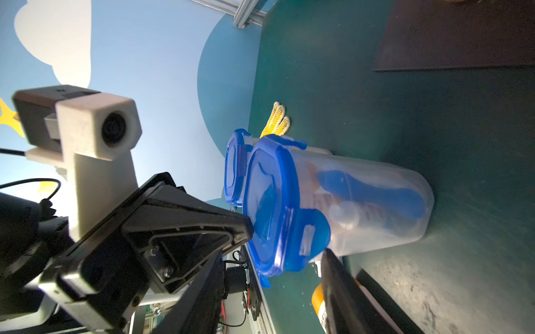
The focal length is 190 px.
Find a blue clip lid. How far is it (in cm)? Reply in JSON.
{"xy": [236, 147], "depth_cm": 21.7}
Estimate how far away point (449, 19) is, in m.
0.156
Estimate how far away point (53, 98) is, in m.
0.097
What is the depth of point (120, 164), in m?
0.131
